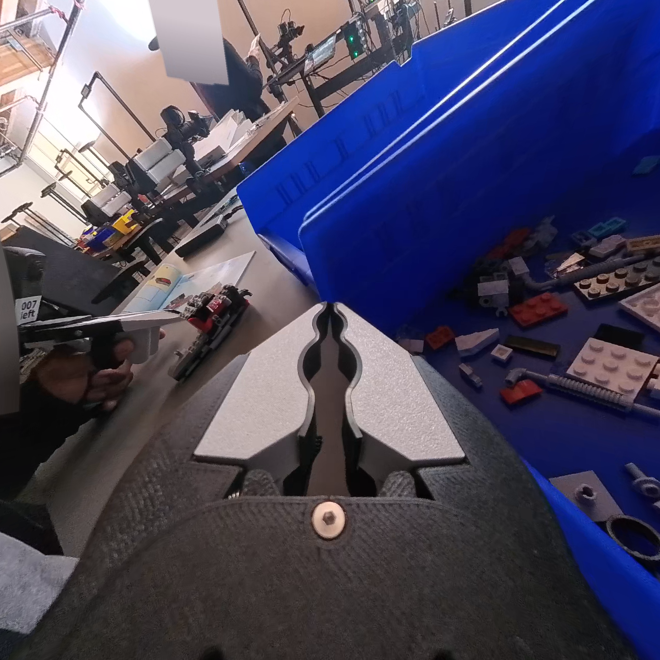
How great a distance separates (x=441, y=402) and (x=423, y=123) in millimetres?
166

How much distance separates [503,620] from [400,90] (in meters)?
0.458

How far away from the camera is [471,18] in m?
0.266

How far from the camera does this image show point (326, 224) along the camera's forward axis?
15.2 centimetres

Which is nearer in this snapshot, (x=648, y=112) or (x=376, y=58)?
(x=648, y=112)

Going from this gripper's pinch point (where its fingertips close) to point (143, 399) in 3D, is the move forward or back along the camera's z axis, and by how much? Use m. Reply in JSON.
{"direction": "forward", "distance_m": 0.175}

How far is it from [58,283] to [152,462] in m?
1.420

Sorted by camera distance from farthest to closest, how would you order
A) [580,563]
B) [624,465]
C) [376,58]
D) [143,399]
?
1. [376,58]
2. [143,399]
3. [624,465]
4. [580,563]

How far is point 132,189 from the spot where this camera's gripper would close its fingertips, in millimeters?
2095

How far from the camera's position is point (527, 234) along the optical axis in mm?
194

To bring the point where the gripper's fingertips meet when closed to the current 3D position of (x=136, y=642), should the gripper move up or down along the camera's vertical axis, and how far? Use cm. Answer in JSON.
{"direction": "down", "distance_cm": 5.7}

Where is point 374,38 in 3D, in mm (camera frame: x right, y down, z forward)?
(357, -2322, 2205)

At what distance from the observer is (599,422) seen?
0.400ft

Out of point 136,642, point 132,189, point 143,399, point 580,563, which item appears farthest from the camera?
point 132,189

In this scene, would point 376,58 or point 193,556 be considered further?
point 376,58

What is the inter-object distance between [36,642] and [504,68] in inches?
10.02

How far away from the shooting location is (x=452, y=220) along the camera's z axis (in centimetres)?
18.0

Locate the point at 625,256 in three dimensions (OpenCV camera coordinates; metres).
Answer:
(0.171, -0.042, 0.160)

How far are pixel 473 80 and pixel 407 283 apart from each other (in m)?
0.123

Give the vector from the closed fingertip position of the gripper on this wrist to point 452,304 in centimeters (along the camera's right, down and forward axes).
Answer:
(8.9, -0.4, 4.5)

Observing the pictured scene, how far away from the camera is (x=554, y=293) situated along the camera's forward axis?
16.8cm

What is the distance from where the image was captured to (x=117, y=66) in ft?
12.945

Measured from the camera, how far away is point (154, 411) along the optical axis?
302mm

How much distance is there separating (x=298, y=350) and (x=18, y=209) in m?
7.226

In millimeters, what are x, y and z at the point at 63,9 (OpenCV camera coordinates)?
(-3621, -4353, 3756)

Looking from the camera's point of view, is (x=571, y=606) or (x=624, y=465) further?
(x=624, y=465)

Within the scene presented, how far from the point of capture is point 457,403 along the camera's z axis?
8.0 centimetres
